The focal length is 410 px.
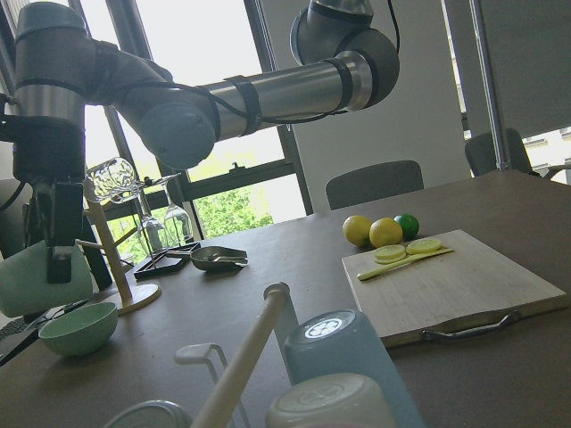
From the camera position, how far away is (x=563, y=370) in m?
0.391

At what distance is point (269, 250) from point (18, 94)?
28.48 inches

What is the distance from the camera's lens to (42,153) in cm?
43.5

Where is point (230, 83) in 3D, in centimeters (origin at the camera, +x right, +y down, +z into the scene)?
(-6.9, -16.6, 51.6)

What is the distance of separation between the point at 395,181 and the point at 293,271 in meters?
1.054

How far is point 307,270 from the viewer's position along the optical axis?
84.9 cm

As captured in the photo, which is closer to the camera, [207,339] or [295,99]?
[295,99]

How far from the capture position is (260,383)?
50.3cm

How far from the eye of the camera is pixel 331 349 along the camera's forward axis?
24.2 cm

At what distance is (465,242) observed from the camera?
2.438 ft

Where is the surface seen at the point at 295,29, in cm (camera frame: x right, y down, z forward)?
(1.7, -32.2, 71.6)

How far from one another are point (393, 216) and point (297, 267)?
1.131 ft

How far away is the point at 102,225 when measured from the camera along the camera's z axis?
0.916 metres

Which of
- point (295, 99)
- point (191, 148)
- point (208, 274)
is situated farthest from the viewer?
point (208, 274)

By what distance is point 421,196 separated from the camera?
1.212 metres

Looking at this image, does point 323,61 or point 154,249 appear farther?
point 154,249

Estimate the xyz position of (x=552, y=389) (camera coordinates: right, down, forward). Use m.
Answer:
(0.240, 0.156, 0.371)

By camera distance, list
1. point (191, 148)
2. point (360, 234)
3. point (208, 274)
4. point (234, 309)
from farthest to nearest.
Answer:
1. point (208, 274)
2. point (360, 234)
3. point (234, 309)
4. point (191, 148)

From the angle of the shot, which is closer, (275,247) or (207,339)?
(207,339)

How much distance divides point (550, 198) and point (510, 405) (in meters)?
0.668

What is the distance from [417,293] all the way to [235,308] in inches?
12.83

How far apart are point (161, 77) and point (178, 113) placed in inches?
2.95

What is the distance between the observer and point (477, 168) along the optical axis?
1.790m
